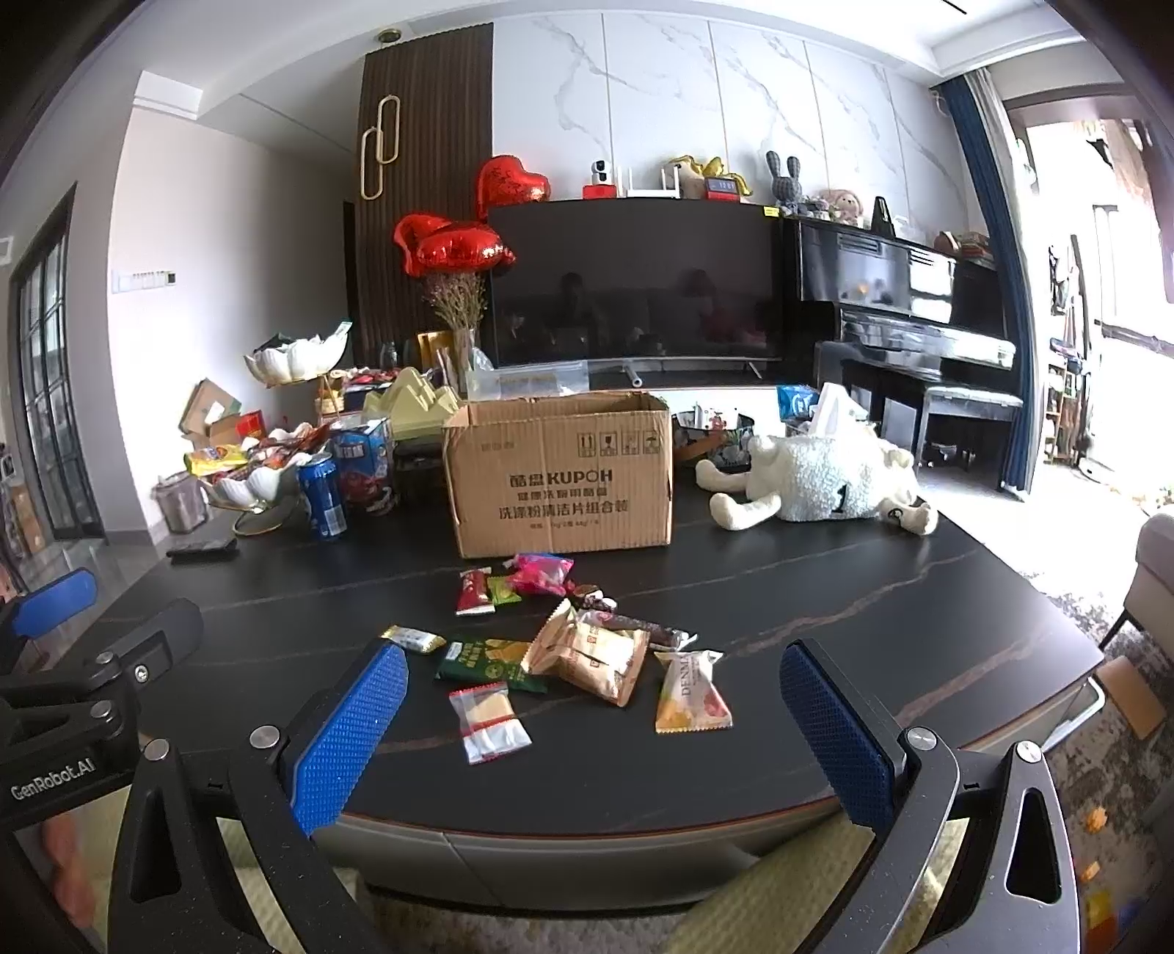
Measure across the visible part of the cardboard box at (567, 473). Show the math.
Real span ~ 23.1 cm
Endpoints: (447, 483), (671, 465)
Span in pixels = sqrt((671 - 447)**2 + (483 - 465)**2) = 225 px
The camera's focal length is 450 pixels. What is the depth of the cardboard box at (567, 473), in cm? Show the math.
Depth = focal length * real span / span in pixels = 450 * 23.1 / 225 = 46.2 cm
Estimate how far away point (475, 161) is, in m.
1.515
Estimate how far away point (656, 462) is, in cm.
45.5
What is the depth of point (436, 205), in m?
1.584
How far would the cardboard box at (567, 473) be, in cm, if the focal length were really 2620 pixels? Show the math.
Depth = focal length * real span / span in pixels = 2620 * 23.1 / 225 = 269.0 cm
